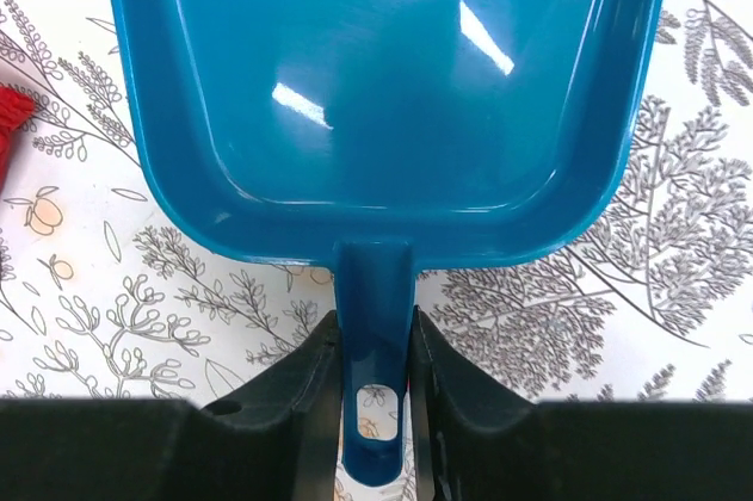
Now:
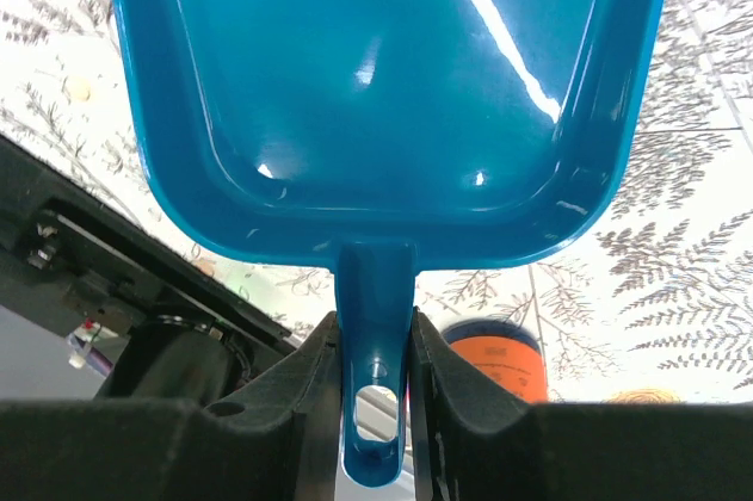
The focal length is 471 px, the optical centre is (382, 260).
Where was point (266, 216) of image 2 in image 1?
moved
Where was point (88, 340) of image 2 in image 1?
out of view
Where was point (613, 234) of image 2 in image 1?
hidden
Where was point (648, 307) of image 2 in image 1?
hidden
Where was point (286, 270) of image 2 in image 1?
hidden
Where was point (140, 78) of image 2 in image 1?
moved
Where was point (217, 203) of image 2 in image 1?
moved
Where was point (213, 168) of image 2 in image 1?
moved
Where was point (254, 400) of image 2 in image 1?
on the gripper
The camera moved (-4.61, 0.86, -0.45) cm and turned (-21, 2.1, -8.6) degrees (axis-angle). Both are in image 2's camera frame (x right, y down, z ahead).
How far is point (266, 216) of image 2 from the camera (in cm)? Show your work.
Match in image 1: it moved, so can't triangulate
Depth by eye ≈ 13.5 cm
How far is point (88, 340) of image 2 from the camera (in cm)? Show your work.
Match in image 1: out of view, so can't triangulate
Depth by eye ≈ 29.8 cm
